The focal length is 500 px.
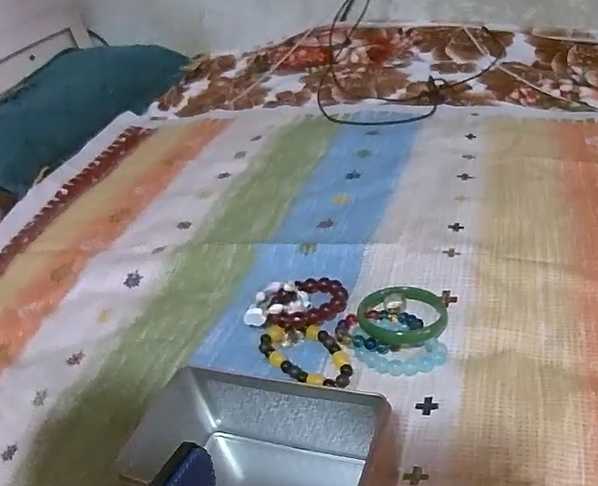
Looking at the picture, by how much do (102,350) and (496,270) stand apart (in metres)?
0.37

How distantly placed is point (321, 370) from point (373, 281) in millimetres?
108

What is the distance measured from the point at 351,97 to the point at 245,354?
24.16 inches

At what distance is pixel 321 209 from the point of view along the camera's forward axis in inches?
22.98

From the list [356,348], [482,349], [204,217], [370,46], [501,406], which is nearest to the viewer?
[501,406]

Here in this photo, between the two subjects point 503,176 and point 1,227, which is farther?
point 1,227

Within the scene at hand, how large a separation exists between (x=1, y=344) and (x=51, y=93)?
0.65 metres

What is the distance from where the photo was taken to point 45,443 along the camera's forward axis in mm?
360

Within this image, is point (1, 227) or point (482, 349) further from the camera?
point (1, 227)

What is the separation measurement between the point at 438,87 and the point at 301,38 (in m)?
0.40

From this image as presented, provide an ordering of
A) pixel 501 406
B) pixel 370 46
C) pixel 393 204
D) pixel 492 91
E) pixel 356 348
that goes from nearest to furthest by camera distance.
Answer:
pixel 501 406, pixel 356 348, pixel 393 204, pixel 492 91, pixel 370 46

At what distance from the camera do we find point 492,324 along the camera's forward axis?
0.38 meters

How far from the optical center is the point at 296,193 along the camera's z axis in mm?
630

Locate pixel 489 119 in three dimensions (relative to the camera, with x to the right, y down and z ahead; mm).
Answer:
(286, -199, 728)

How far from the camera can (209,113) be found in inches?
38.27

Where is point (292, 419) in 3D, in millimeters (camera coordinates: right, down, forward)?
(-7, 109, 303)

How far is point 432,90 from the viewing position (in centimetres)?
85.7

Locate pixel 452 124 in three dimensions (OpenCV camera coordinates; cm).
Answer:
(22.5, -18.4, 72.8)

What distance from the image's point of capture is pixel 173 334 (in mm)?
448

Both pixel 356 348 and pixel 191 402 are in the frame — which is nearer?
pixel 191 402

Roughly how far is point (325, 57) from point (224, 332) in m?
0.79

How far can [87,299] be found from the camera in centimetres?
52.6

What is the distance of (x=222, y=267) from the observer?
523mm
